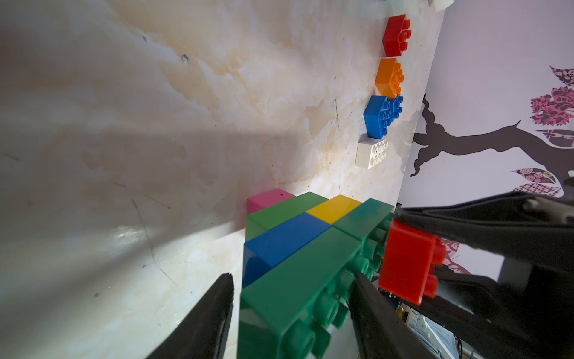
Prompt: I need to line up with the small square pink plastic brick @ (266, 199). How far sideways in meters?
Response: left by 0.016 m

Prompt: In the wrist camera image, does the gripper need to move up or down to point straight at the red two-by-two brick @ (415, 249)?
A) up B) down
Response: A)

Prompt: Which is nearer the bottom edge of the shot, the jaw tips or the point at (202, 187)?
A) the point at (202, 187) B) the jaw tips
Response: B)

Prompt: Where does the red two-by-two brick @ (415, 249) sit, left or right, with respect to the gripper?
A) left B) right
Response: B)

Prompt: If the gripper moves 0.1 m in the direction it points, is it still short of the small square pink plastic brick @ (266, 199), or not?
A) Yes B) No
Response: B)

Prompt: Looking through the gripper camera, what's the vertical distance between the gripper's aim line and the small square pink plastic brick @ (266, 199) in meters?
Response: up by 0.010 m

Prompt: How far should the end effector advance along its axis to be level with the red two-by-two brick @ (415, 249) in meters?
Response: 0.007 m

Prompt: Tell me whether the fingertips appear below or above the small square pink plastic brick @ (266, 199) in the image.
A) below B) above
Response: A)

